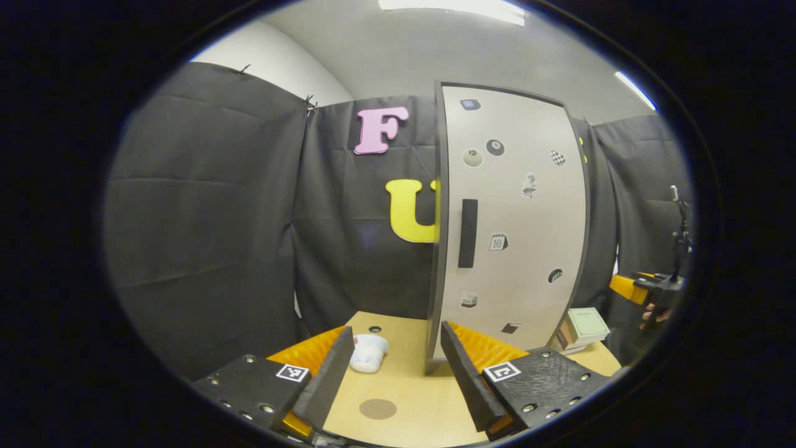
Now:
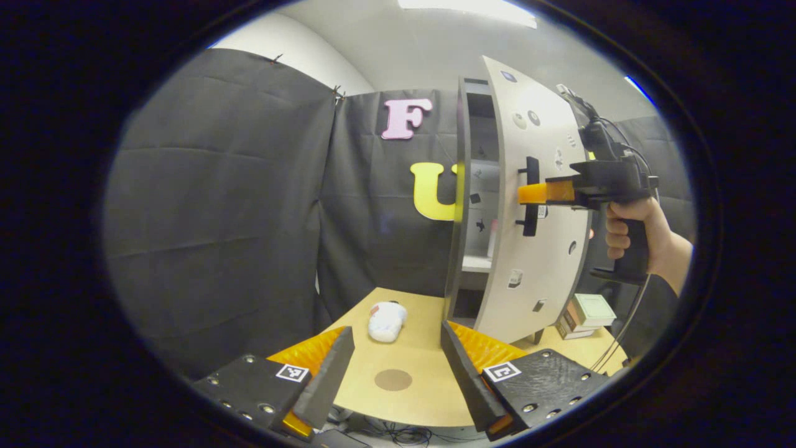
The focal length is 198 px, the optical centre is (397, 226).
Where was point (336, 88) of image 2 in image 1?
[308, 98]
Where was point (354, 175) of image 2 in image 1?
[326, 195]
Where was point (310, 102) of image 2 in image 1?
[278, 117]
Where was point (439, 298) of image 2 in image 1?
[422, 320]
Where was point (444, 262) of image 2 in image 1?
[425, 284]
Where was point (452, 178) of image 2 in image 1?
[431, 195]
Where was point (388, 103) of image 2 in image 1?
[361, 113]
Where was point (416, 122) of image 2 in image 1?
[392, 133]
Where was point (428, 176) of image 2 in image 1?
[405, 194]
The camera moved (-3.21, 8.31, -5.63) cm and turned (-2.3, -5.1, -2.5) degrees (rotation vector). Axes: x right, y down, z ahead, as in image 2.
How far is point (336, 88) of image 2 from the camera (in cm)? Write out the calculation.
In image 1: (308, 98)
Lens distortion: too large to triangulate
Estimated depth ≈ 101.1 cm
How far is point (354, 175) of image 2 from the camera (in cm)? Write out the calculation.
In image 1: (326, 195)
Lens distortion: too large to triangulate
Estimated depth ≈ 102.2 cm
